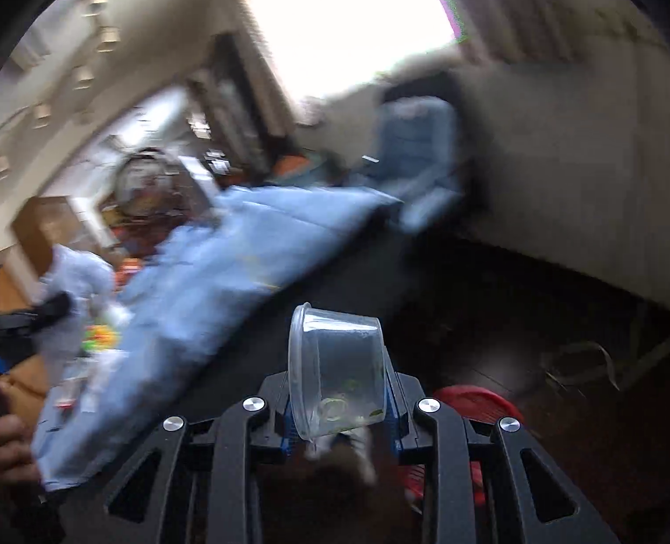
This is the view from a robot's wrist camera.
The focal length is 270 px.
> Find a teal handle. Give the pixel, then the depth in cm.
not in this picture
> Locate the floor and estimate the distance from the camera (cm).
(539, 321), 79.0 cm
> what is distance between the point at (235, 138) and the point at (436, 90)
209.7 cm
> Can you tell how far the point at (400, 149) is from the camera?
99.0 cm
